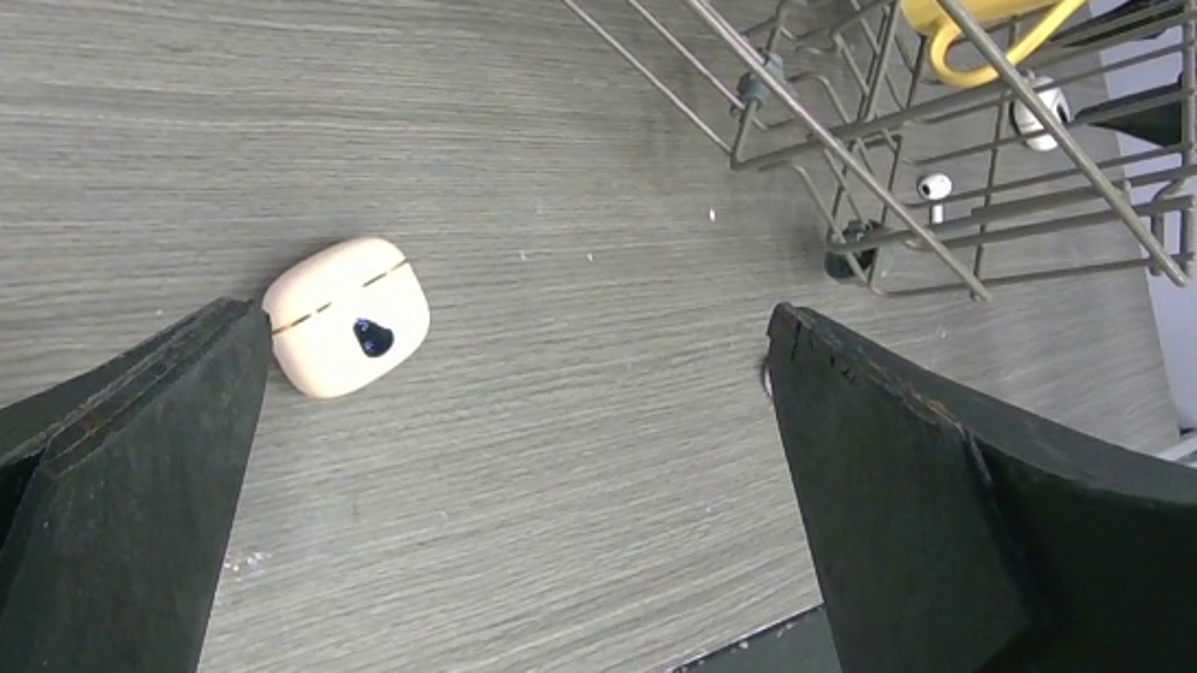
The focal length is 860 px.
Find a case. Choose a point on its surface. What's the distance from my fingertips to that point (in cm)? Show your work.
Where the fingertips would meet: at (517, 318), depth ≈ 14.9 cm
Case: at (349, 318), depth ≈ 27.2 cm
Ahead = object depth − fingertip depth = 27.2 − 14.9 = 12.3 cm
Right of the fingertips ≈ -5.6 cm
Down from the fingertips ≈ 1.5 cm
Total distance = √(ahead² + right² + down²) = √(12.3² + (-5.6)² + 1.5²) = 13.6 cm
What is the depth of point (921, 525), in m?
0.092
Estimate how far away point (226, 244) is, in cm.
27.7
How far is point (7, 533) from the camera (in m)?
0.075
